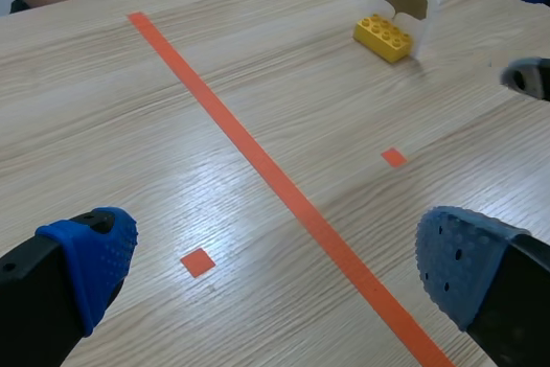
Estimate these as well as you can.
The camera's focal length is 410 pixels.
Roughly how long would you say the yellow toy brick at (376, 32) is?
A) 19 mm
B) 37 mm
C) 70 mm
C
